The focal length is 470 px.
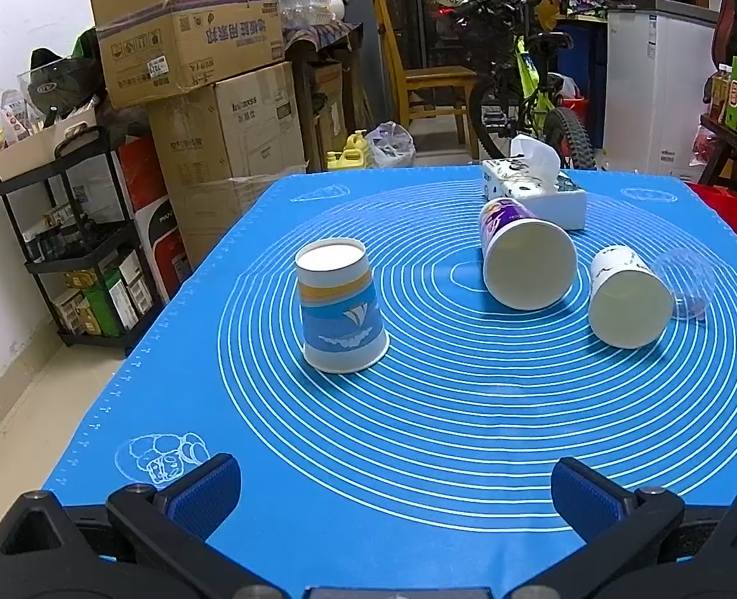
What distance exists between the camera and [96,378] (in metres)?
1.138

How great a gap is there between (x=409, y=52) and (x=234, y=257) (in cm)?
288.2

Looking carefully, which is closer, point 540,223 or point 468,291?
point 540,223

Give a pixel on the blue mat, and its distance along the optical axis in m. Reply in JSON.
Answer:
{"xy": [462, 434], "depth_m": 0.292}

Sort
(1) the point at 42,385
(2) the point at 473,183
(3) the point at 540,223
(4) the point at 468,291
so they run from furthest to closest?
(1) the point at 42,385, (2) the point at 473,183, (4) the point at 468,291, (3) the point at 540,223

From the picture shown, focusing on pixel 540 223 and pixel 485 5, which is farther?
pixel 485 5

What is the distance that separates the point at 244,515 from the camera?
25.7 centimetres

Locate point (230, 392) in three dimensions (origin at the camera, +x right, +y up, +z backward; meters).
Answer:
(-0.108, -0.070, -0.354)

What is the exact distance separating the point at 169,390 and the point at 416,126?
265.2cm

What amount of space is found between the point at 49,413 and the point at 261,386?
107.7cm

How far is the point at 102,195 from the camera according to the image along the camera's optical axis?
44.45 inches

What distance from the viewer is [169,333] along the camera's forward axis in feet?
1.422

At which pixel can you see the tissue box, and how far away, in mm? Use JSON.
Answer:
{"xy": [535, 192], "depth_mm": 488}

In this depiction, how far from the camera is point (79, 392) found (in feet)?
3.619

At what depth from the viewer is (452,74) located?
2.000 metres

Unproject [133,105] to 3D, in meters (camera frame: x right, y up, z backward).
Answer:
(-0.575, 0.484, -0.989)

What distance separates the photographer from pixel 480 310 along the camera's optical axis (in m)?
0.403

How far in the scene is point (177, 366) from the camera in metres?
0.390

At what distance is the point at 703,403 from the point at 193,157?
3.864 ft
